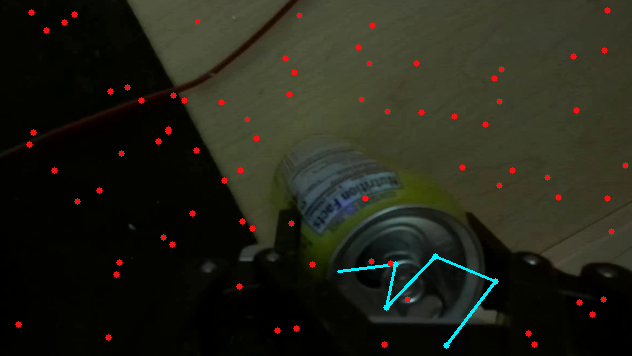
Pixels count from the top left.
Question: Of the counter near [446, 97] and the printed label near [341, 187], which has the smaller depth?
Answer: the printed label

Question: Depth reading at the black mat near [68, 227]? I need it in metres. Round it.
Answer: 0.22 m

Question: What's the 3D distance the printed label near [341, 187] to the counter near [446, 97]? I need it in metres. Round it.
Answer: 0.14 m

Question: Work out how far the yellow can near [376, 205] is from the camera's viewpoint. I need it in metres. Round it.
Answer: 0.13 m

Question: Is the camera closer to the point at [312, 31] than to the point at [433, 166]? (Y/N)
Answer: Y

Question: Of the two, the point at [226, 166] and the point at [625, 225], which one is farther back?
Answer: the point at [625, 225]

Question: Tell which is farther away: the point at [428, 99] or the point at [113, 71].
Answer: the point at [428, 99]

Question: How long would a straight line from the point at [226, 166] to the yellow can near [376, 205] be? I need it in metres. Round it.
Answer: 0.12 m

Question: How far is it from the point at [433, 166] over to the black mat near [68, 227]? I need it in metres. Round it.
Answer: 0.22 m

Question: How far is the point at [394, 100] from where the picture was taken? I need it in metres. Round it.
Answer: 0.24 m

